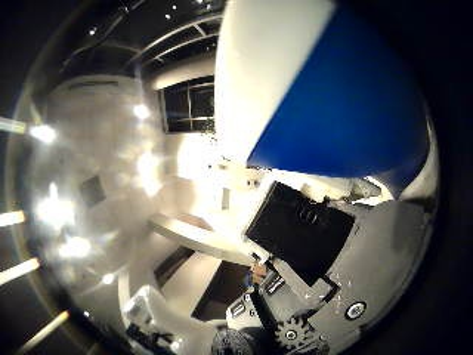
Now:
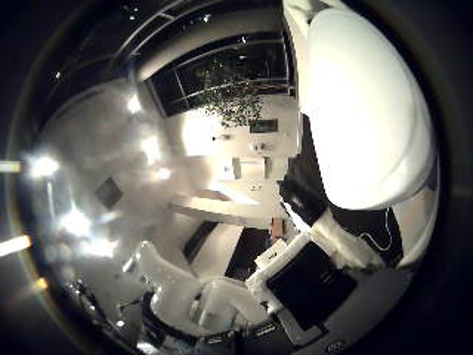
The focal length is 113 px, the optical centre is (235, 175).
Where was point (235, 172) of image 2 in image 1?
[223, 202]
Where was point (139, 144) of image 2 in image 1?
[135, 151]
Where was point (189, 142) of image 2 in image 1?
[183, 164]
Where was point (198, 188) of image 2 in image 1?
[182, 211]
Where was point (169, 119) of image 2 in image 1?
[169, 135]
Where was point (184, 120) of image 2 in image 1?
[183, 141]
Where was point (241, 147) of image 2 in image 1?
[234, 179]
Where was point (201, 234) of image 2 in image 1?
[176, 259]
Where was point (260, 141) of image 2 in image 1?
[254, 177]
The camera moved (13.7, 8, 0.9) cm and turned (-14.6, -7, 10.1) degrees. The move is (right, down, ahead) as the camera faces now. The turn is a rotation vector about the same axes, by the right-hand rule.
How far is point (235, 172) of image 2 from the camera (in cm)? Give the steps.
Same point in image 1: (223, 202)
Lens distortion: small
Corrected for the turn = (223, 202) rotated by (14.6, 7, -10.1) degrees = (239, 173)
Shift in x = 239 - 235 = 4 px, too small to triangulate
Depth by eye ≈ 361.6 cm
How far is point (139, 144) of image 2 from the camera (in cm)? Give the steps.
Same point in image 1: (135, 151)
Lens distortion: too large to triangulate
Depth by eye ≈ 234.3 cm
